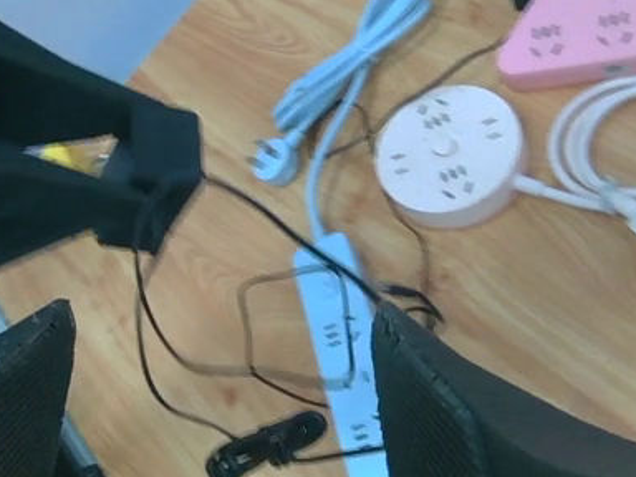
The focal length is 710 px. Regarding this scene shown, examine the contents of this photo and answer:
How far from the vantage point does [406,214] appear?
1.710 feet

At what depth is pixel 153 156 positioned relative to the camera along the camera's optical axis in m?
0.24

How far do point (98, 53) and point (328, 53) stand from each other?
28.5cm

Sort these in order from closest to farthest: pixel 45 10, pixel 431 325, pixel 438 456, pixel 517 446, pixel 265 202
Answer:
pixel 517 446 < pixel 438 456 < pixel 431 325 < pixel 265 202 < pixel 45 10

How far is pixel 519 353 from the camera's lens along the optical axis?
0.46 m

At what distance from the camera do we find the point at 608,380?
427mm

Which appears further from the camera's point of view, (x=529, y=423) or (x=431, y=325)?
(x=431, y=325)

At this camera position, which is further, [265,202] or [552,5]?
[265,202]

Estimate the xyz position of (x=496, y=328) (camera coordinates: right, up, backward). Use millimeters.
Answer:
(111, -57, -466)

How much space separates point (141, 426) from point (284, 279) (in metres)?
0.16

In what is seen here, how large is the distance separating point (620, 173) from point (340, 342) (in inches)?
8.23

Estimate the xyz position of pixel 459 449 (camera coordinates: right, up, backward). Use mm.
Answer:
(17, -25, -87)

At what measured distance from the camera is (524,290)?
469 millimetres

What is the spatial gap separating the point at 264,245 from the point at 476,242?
0.17 m

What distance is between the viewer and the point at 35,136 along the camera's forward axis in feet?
0.84

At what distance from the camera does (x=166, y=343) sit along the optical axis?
0.57 metres

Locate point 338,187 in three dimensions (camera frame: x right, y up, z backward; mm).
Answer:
(15, 40, -560)

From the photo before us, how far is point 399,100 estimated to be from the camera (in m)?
0.57

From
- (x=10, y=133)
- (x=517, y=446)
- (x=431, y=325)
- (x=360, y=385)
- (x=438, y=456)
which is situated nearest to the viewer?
(x=517, y=446)

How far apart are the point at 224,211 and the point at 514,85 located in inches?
9.76

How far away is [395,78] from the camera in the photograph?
58.0 cm

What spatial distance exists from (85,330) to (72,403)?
64 millimetres

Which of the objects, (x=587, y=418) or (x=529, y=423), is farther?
(x=587, y=418)
